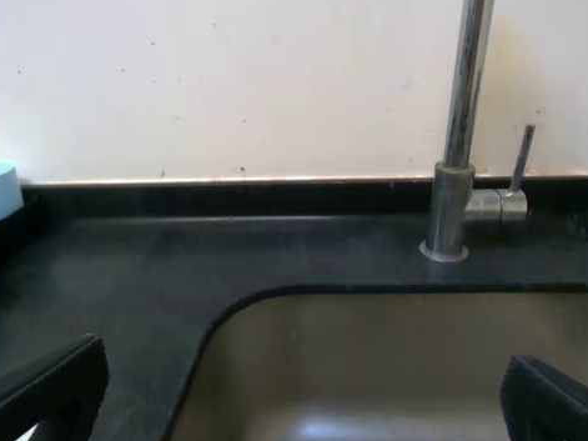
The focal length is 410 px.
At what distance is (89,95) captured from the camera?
0.47m

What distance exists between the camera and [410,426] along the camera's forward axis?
322 mm

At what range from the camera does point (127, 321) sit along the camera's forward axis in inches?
13.70

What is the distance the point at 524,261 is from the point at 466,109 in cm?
15.7

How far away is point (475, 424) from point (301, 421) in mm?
137

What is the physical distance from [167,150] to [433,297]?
0.34m

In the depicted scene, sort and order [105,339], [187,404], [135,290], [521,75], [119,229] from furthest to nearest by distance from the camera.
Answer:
[119,229] → [521,75] → [135,290] → [105,339] → [187,404]

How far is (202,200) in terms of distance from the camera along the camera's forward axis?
49.8 centimetres

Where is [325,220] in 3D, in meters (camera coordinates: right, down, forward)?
(0.037, 0.000, 0.482)

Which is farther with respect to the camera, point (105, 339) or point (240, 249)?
point (240, 249)

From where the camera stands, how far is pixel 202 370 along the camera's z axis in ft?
0.98

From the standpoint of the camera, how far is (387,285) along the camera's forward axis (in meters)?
0.36

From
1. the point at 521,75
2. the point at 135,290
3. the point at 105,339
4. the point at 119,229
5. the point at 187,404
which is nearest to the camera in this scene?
the point at 187,404

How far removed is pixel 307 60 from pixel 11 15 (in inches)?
12.50

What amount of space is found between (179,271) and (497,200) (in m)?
0.31

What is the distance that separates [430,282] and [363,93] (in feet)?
0.72

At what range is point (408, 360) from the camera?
0.35 meters

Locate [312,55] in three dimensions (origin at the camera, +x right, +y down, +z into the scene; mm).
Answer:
(20, -176, 437)

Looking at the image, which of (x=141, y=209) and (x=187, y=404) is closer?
(x=187, y=404)

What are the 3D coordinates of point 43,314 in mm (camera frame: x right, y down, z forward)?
(-224, 84, 368)

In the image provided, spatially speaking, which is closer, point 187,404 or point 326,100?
point 187,404

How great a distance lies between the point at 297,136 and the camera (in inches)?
18.73

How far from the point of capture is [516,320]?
1.148 feet
